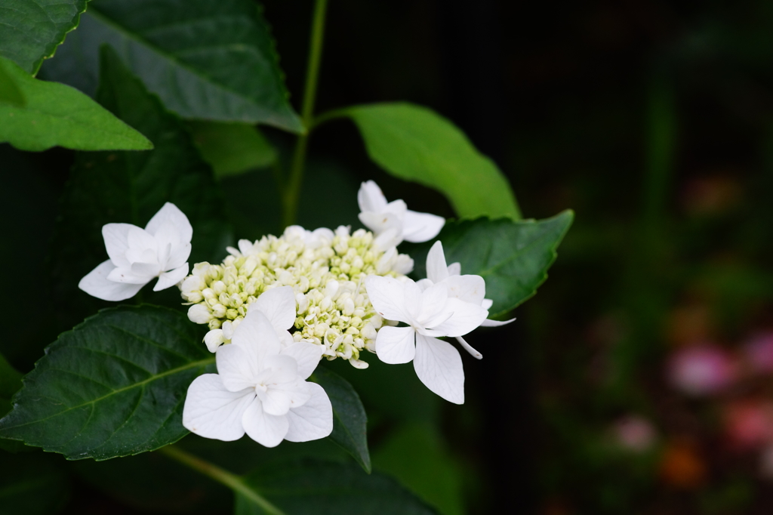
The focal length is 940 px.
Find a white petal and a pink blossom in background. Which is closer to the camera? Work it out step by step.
White petal: at (215, 408), depth ≈ 23.2 cm
Pink blossom in background: at (701, 369), depth ≈ 70.0 cm
Compare the depths: 23.2 < 70.0
Closer to the camera: white petal
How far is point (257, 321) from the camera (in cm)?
22.8
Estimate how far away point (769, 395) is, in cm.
71.2
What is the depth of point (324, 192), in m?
0.501
